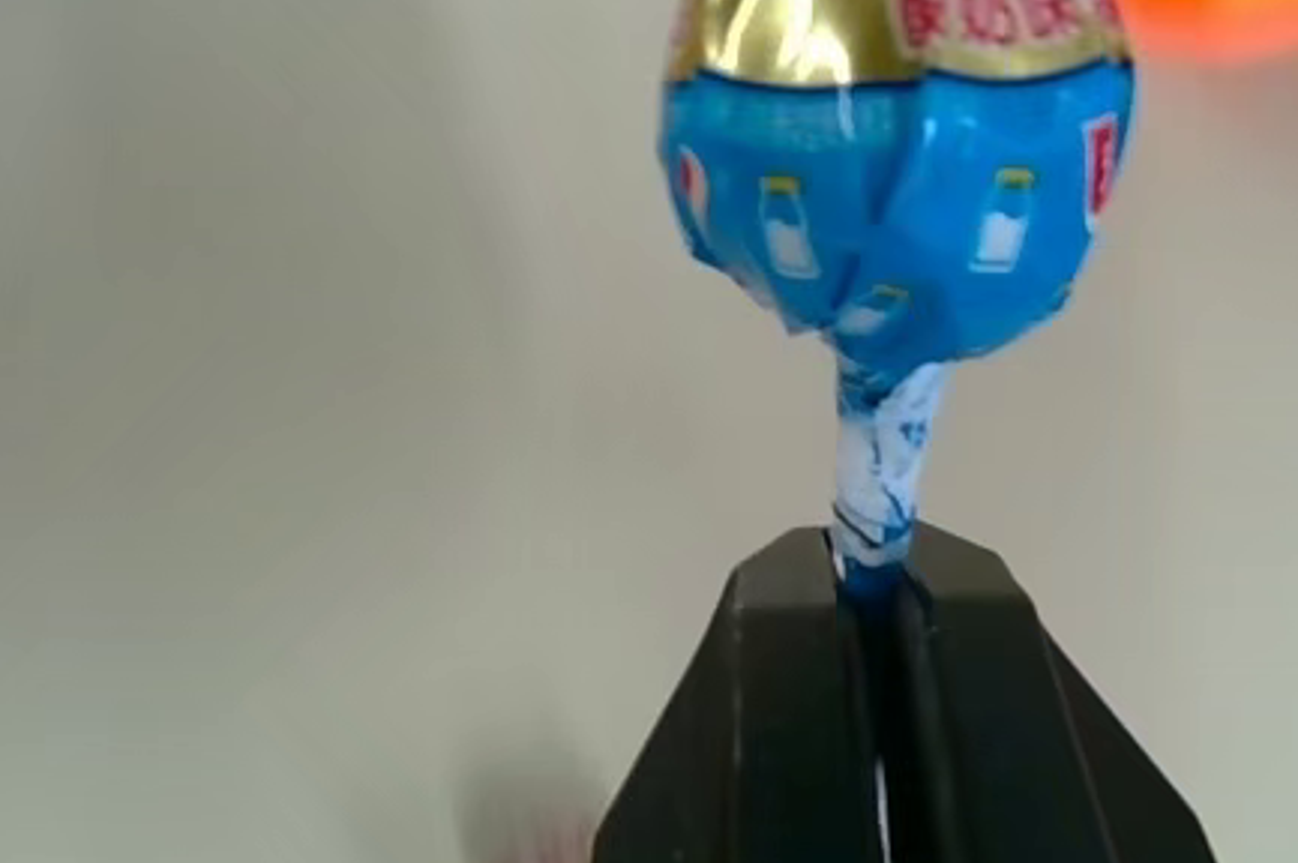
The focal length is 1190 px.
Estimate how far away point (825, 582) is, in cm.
8.2
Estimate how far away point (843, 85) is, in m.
0.068
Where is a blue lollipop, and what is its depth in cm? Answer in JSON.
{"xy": [894, 151], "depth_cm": 6.7}
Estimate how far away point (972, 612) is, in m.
0.077
